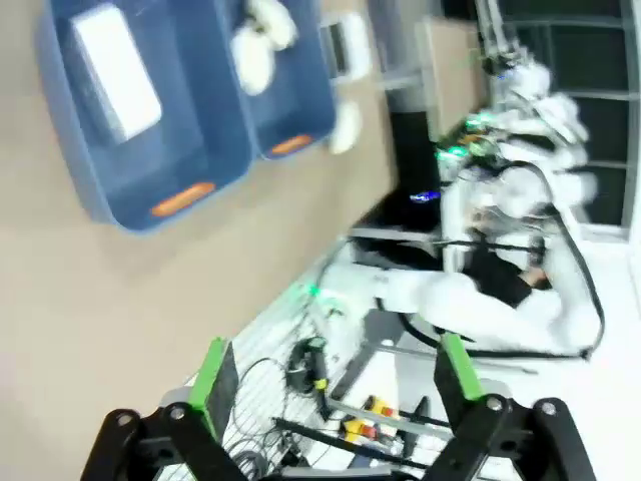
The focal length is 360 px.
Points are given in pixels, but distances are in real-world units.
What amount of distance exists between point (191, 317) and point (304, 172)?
0.329 m

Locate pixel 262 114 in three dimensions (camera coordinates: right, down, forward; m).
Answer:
(-0.089, -0.204, 0.539)

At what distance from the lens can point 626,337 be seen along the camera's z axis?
2.175 metres

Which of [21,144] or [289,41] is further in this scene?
[289,41]

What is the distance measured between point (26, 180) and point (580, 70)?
443.3cm

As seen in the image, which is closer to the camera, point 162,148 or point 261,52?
point 162,148

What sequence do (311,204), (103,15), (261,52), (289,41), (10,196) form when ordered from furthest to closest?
(311,204)
(289,41)
(261,52)
(10,196)
(103,15)

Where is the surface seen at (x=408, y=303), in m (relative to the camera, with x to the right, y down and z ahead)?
(0.213, 0.138, 0.853)

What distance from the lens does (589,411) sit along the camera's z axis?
1809mm

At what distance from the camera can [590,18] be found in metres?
2.456

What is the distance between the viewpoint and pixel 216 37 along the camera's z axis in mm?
359

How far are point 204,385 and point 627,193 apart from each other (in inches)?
183.87

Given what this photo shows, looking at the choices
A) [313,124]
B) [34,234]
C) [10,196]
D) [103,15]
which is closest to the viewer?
[103,15]

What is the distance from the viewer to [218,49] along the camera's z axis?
0.367 meters

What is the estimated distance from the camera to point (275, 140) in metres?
0.566

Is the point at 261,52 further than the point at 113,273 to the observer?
Yes

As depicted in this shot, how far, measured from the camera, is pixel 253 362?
2.613 feet

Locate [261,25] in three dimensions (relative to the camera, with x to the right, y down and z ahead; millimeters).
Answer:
(-83, -318, 455)

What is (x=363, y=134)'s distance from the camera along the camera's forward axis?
2.686ft

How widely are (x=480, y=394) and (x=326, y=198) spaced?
0.640 meters

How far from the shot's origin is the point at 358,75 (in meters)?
0.678

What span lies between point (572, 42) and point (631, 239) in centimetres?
224.6

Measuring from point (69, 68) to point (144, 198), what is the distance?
0.180 m
